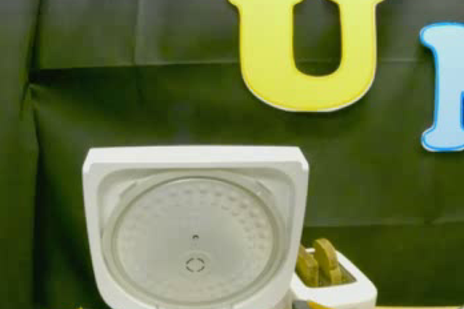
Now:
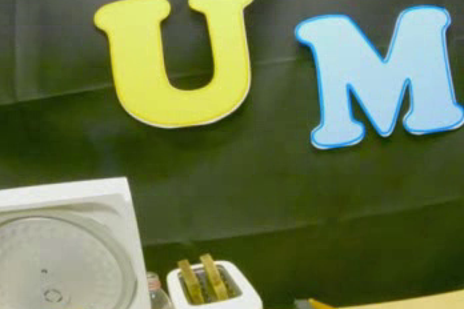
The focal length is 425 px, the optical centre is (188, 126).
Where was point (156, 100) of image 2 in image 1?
[280, 82]
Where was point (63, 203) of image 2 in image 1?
[238, 165]
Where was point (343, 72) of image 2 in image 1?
[459, 80]
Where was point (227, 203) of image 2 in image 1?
[333, 192]
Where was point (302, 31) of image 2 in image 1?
[426, 34]
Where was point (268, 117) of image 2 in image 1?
[383, 114]
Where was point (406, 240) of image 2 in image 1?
out of view
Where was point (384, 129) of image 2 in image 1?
out of view
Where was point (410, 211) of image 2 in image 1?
out of view
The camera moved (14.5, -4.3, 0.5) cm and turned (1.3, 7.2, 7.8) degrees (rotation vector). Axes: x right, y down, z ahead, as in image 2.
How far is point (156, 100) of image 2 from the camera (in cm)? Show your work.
In image 1: (280, 82)
Lens distortion: too large to triangulate
Depth by eye ≈ 94.5 cm
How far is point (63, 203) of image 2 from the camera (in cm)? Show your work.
In image 1: (238, 165)
Lens distortion: too large to triangulate
Depth by eye ≈ 46.3 cm
